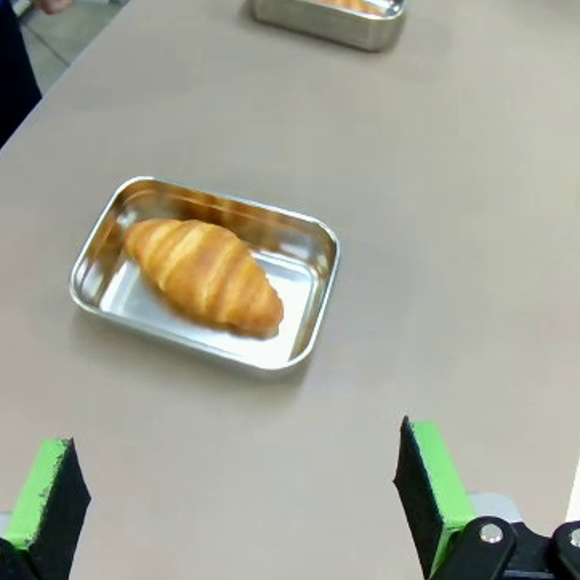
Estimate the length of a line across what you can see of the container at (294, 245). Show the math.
Real span ≈ 12.3 cm
Opposite edges: (179, 347), (229, 198)
Apparent span = sqrt((229 - 179)^2 + (347 - 198)^2) = 157 px
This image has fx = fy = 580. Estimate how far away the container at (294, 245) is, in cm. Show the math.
Distance = focal length * real span / apparent span = 580 * 12.3 / 157 = 45.4 cm
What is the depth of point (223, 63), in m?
0.608
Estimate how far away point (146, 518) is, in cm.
38.6
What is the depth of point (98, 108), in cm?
57.9
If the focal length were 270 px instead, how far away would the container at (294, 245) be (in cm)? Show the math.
Distance = focal length * real span / apparent span = 270 * 12.3 / 157 = 21.2 cm
